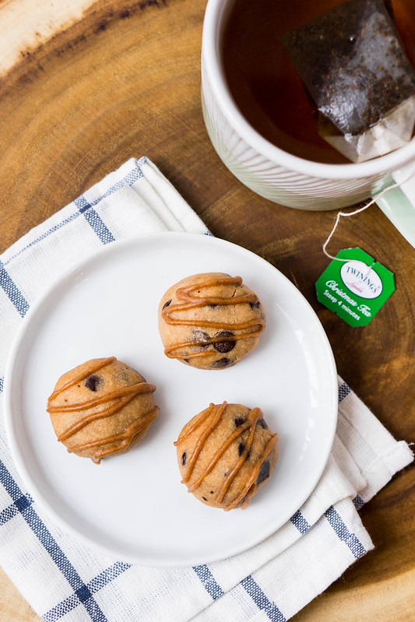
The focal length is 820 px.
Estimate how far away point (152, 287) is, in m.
0.351
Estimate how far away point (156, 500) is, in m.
0.344
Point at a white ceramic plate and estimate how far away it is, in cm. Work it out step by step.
Location: (149, 471)
Endpoints: (168, 233), (168, 564)
Span in pixels = 564 − 233 = 331 px
True span ≈ 14.0 cm
Depth = focal length × true span / span in pixels = 820 × 14.0 / 331 = 34.7 cm
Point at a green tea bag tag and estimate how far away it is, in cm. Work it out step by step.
Location: (355, 286)
Endpoints: (317, 292), (394, 281)
Span in pixels = √((394 − 317)² + (292 − 281)²) = 78 px
True span ≈ 3.4 cm
Depth = focal length × true span / span in pixels = 820 × 3.4 / 78 = 35.7 cm
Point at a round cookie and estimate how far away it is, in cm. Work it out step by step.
Location: (101, 408)
Endpoints: (52, 424), (155, 389)
Span in pixels = √((155 − 52)² + (424 − 389)²) = 109 px
True span ≈ 4.3 cm
Depth = focal length × true span / span in pixels = 820 × 4.3 / 109 = 32.3 cm
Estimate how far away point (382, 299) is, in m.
0.359
